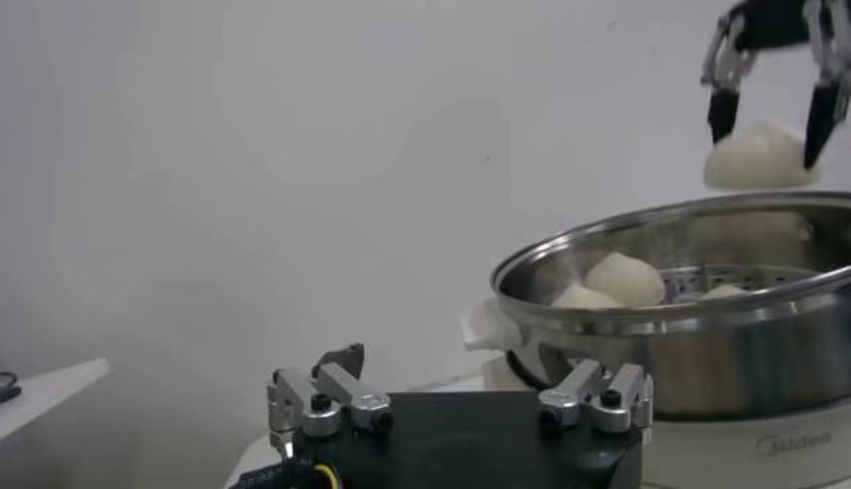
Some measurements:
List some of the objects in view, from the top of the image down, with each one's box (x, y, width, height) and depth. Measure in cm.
1. silver metal steamer pot: [491, 193, 360, 226]; 23.1 cm
2. white electric cooker base: [481, 357, 370, 132]; 24.8 cm

